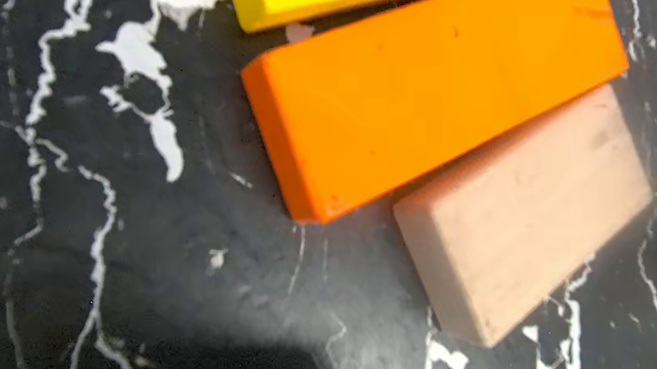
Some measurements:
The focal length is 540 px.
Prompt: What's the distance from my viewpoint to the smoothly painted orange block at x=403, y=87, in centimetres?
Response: 9.9 centimetres from the camera.

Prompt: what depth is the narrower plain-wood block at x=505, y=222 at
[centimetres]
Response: 10.6 centimetres.

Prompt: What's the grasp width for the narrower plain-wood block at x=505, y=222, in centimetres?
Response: 3.0 centimetres, roughly.

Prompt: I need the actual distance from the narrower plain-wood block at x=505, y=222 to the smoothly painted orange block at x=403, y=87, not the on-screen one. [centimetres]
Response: It's about 3.3 centimetres.

